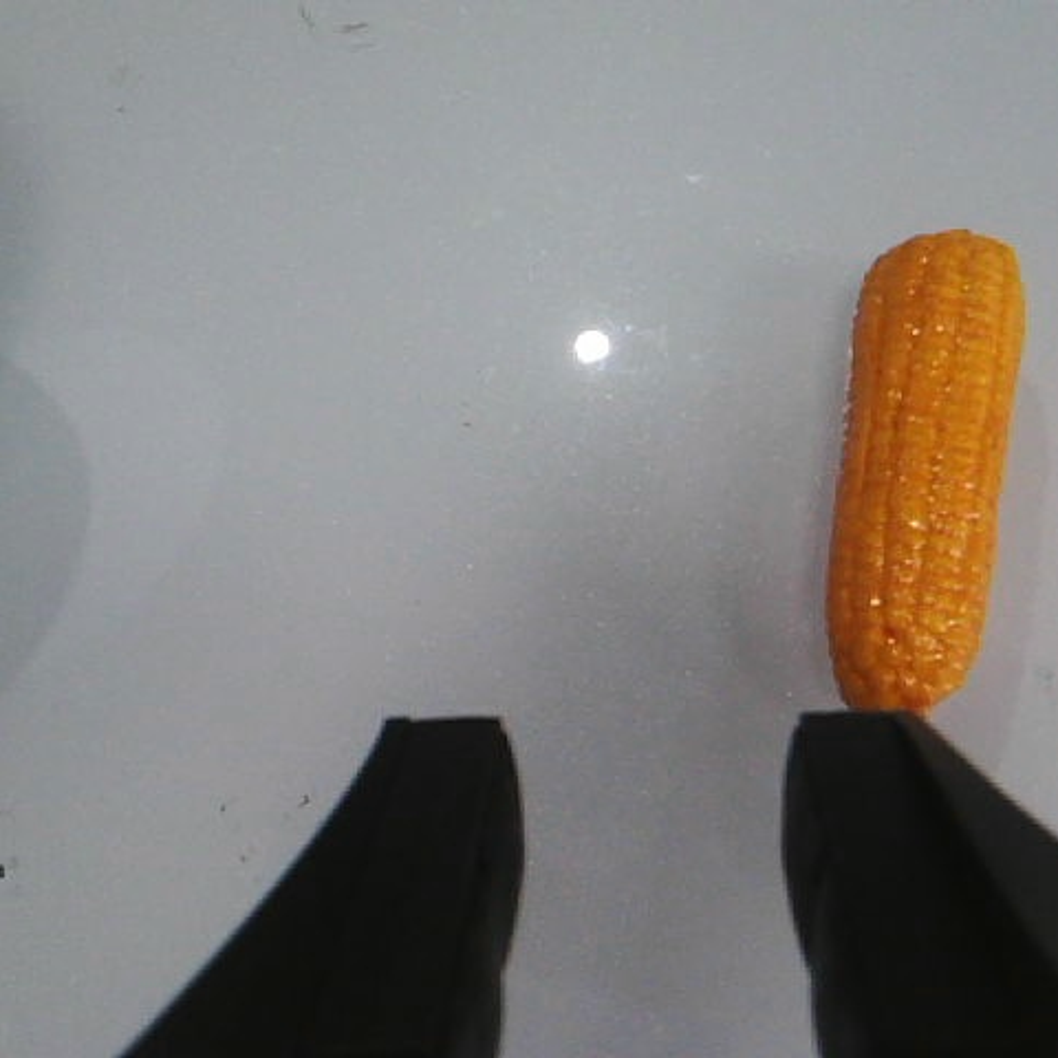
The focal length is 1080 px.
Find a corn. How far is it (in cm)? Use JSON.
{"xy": [937, 329], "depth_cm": 27.5}
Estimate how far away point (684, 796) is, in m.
0.28
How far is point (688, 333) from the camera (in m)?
0.34
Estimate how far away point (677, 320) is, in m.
0.34
